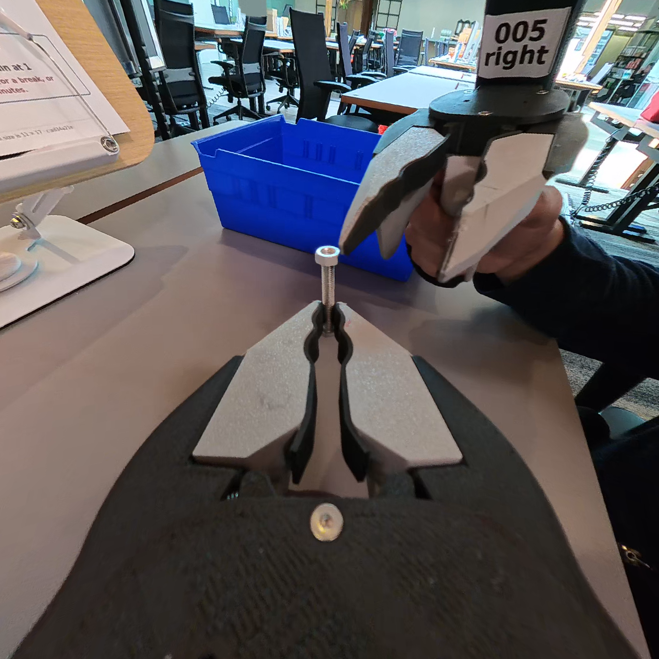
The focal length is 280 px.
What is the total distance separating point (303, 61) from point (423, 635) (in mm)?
2476

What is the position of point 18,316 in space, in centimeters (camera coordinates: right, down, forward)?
(-27.4, -1.1, 24.3)

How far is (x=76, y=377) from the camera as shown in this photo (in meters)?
0.215

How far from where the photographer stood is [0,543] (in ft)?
0.482

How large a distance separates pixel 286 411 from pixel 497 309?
1.075ft

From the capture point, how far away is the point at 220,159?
30.5 centimetres

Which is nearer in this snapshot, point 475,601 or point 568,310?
point 475,601

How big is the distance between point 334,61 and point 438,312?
602.6 centimetres

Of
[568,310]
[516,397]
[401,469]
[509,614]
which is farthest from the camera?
[568,310]

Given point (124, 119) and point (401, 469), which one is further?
point (124, 119)

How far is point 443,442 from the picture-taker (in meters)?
0.068

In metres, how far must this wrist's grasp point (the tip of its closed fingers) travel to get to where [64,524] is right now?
0.192

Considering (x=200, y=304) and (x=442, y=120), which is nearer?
(x=442, y=120)

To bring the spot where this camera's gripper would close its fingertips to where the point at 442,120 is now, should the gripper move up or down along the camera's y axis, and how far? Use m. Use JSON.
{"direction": "up", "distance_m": 0.107}

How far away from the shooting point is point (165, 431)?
70 millimetres

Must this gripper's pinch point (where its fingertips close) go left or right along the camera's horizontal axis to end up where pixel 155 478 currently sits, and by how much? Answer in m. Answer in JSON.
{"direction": "left", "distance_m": 0.037}

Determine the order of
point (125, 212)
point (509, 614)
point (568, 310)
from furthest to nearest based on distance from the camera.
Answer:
point (125, 212) > point (568, 310) > point (509, 614)

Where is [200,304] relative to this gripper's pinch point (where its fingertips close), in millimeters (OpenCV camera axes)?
(-130, -11, 129)

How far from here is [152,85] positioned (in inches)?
26.70

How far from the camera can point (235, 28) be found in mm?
2942

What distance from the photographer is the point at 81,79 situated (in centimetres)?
23.0

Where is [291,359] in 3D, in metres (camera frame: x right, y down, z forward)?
(-0.013, 0.010, 0.094)

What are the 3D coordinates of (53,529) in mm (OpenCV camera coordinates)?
(-153, 110, 153)

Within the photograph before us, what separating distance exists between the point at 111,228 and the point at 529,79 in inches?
17.52

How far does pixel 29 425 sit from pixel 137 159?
9.64 inches

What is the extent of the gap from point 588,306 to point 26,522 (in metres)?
0.448

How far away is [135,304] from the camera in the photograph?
0.895 feet
